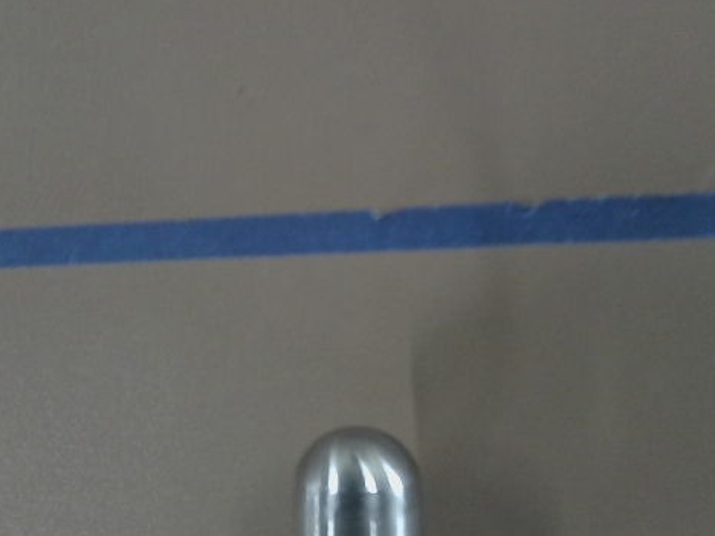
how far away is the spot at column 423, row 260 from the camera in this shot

Around 0.161 m.

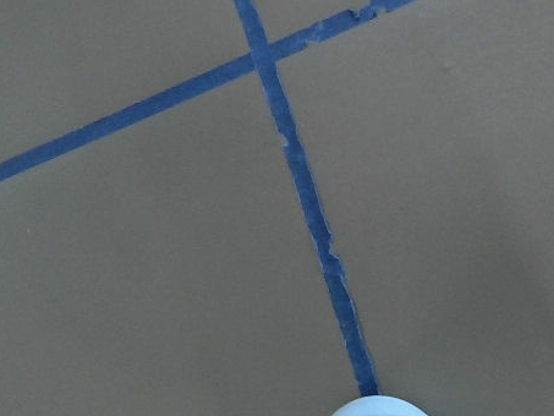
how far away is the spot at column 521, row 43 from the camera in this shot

Around 0.249 m.

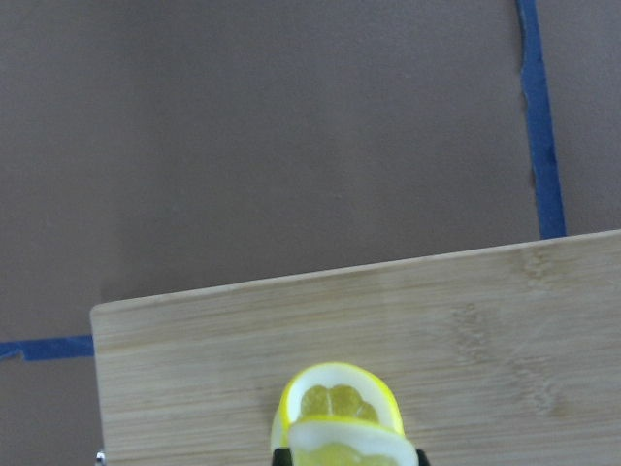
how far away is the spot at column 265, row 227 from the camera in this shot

Around 0.205 m.

